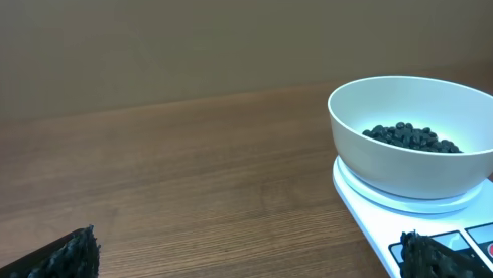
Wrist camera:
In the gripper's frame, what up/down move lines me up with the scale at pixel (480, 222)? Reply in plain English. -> For the arm to point straight at the scale at pixel (480, 222), its up/down shift in gripper coordinates is 12.6cm down.
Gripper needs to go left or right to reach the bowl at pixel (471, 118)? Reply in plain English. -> To reach the bowl at pixel (471, 118), the hand has to go right.
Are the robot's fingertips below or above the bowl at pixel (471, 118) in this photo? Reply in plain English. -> In the photo, the robot's fingertips are below the bowl at pixel (471, 118).
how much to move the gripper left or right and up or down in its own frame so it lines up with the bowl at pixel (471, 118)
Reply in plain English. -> To line the gripper up with the bowl at pixel (471, 118) in its own frame, it should move 22.2cm right and 6.3cm down.
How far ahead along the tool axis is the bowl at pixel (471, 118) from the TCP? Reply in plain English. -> In the pointing direction, the distance still to close between the jaws and the bowl at pixel (471, 118) is 24.1cm.
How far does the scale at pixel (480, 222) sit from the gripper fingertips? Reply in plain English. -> Measured from the fingertips, the scale at pixel (480, 222) is 27.9cm away.
